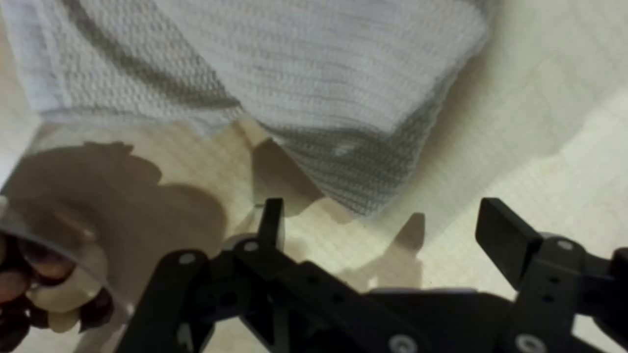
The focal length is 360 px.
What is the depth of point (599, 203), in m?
0.238
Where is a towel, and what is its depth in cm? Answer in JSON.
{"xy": [304, 63], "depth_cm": 12.4}
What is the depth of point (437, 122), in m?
0.186
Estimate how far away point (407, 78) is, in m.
0.128
